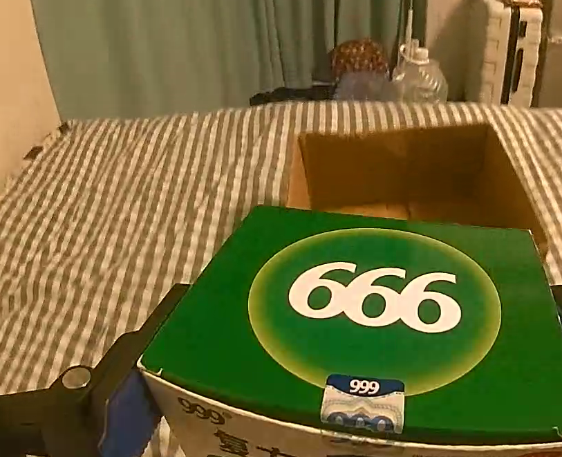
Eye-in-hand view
The depth of the point at 39,235 is 51.7 cm.
Between the point at 516,433 and the point at 46,43, the greater distance from the camera belongs to the point at 46,43.
The point at 186,432 sits 8.8 cm from the camera.
The camera's distance to the point at 59,123 comes out to 74.0 cm.
The point at 151,33 appears at a camera distance of 113.5 cm.
The distance between the lens and the point at 538,414 is 6.1 cm.
